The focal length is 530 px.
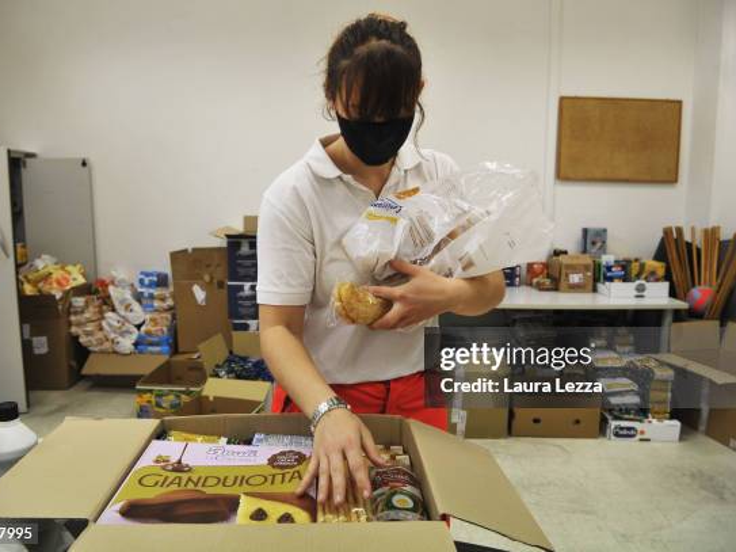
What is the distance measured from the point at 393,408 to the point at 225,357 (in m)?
2.57

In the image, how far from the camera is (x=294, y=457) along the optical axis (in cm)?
81

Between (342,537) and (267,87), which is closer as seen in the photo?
(342,537)

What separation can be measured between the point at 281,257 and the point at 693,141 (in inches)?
155

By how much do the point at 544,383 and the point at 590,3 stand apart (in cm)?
266

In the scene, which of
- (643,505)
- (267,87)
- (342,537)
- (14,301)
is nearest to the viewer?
(342,537)

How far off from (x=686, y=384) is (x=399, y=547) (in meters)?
3.34

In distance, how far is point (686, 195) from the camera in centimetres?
397

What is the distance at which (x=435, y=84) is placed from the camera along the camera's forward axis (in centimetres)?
382

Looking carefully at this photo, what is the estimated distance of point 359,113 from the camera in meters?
0.95

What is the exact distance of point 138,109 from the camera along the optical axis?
12.7 feet

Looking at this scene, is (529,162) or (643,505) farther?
(529,162)

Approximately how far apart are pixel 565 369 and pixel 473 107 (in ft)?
6.32

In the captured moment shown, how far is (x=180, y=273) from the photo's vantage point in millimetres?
3717

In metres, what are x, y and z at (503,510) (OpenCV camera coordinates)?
(0.17, 0.29, 0.67)

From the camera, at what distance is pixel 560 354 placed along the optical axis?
348 cm

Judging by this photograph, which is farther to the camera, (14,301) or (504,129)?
(504,129)

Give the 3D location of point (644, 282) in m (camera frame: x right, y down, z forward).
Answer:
(1.72, 0.04, 3.36)

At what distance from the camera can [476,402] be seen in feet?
10.4

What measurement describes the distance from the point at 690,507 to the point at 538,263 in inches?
69.1

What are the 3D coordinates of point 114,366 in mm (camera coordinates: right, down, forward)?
(-1771, 634, 3639)

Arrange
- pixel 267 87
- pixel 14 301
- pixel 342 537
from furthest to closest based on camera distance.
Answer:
pixel 267 87 → pixel 14 301 → pixel 342 537

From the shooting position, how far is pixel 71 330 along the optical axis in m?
3.68
